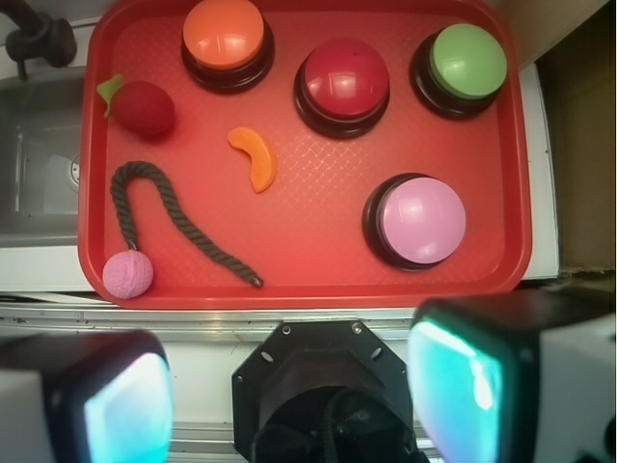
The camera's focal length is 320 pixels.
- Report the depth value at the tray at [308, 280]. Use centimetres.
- approximately 28.6 centimeters
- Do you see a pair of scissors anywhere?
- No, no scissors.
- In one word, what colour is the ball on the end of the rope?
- Pink
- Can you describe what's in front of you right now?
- A red tray beside a sink holds four dome-topped push buttons, a toy strawberry-like fruit, an orange crescent-shaped piece and a dark rope with a pink ball on its end, with my gripper's glowing fingers at the bottom of the view.
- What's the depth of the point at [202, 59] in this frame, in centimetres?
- approximately 26.4 centimeters
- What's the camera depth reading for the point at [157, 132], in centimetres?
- approximately 27.8 centimeters
